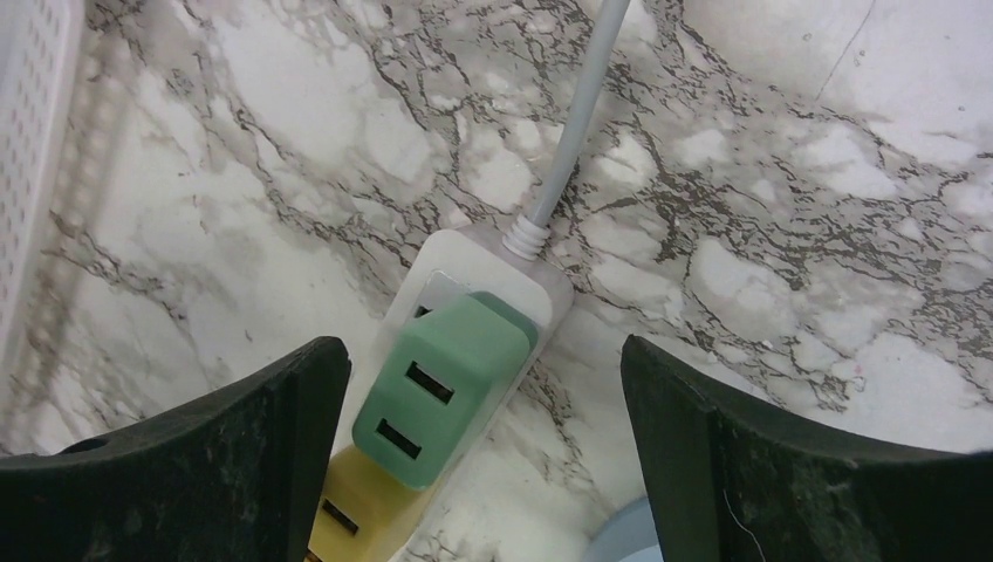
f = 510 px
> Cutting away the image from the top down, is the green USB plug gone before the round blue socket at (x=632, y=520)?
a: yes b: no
a
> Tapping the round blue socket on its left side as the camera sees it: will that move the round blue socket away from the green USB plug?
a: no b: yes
b
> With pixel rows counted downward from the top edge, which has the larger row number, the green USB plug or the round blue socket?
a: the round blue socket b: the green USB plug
a
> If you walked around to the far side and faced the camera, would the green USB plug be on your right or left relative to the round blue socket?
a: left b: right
b
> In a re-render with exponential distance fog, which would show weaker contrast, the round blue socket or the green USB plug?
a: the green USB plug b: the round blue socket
b
